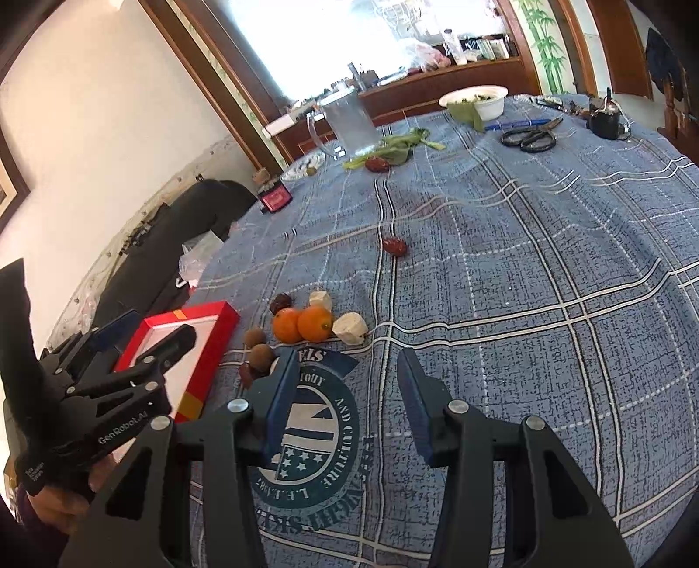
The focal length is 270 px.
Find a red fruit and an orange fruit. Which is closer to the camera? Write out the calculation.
Red fruit: at (394, 245), depth ≈ 25.6 cm
Orange fruit: at (314, 320), depth ≈ 22.1 cm
Comparison: 22.1 < 25.6
Closer: orange fruit
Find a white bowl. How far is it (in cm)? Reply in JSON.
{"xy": [491, 109], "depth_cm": 36.1}
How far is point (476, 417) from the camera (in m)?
0.07
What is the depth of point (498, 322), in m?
0.17
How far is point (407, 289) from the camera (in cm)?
22.8
